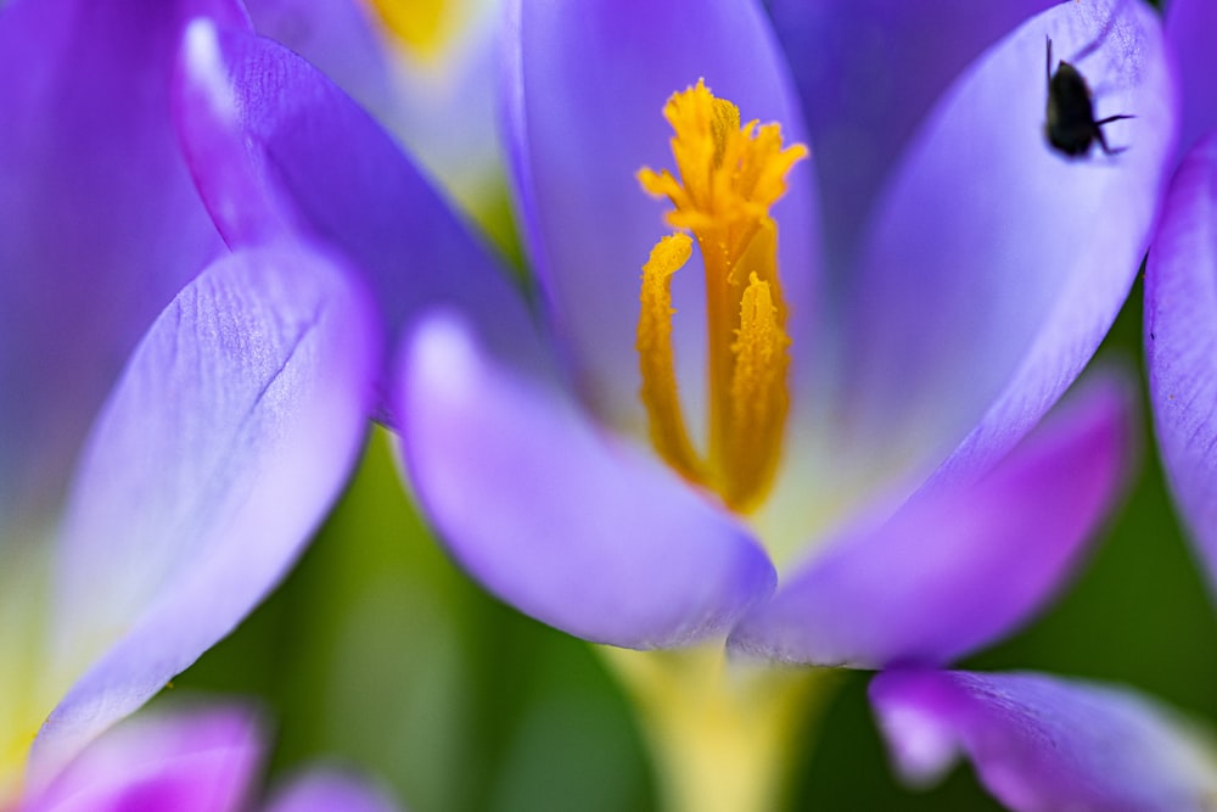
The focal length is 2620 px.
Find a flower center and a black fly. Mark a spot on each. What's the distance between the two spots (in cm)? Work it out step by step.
Flower center: at (735, 296), depth ≈ 12.7 cm
Black fly: at (1072, 112), depth ≈ 11.1 cm
Offset in the image plane ≈ 1.5 cm
Depth offset = 12.7 - 11.1 = 1.6 cm
Straight-line distance = √(offset in the image plane² + depth offset²) = √(1.5² + 1.6²) = 2.2 cm
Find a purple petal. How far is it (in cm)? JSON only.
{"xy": [207, 479], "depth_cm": 10.7}
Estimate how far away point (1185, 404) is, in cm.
10.4
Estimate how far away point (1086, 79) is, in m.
0.11
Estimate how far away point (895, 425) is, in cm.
13.5
